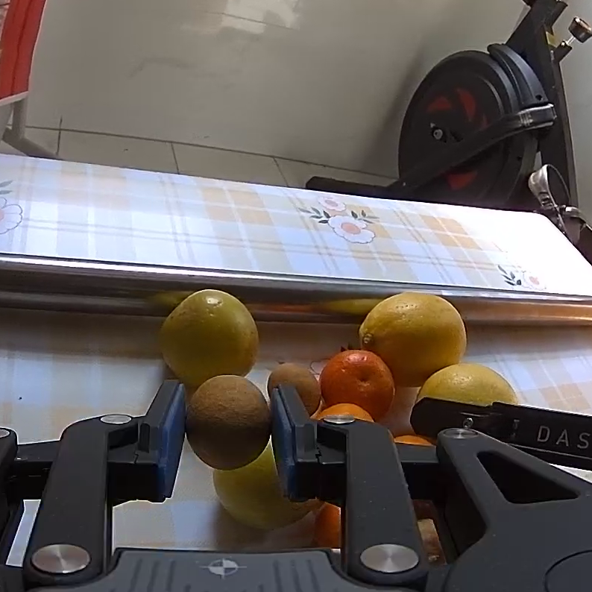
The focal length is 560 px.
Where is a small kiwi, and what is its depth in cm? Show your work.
Pixel: (228, 423)
Endpoints: (228, 375), (228, 469)
Size in the image = 469 − 375 = 94 px
Actual size ≈ 2.5 cm
Distance from the camera = focal length × actual size / size in the image = 560 × 2.5 / 94 = 14.9 cm
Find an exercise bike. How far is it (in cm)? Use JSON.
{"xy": [485, 130], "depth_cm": 111.6}
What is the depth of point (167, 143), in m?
1.475
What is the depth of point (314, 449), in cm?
10.6
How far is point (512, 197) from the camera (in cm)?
108.1
